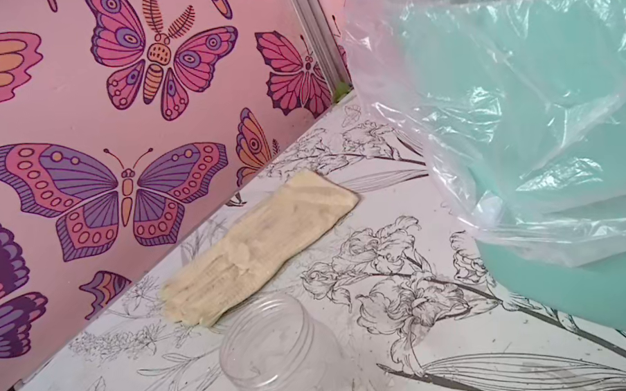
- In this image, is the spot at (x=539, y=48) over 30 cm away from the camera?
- no
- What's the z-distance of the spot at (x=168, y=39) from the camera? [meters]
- about 0.729 m
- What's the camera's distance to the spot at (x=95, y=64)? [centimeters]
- about 68.2 cm
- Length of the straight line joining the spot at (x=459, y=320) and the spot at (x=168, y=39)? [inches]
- about 22.2 in
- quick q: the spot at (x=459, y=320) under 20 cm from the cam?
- no
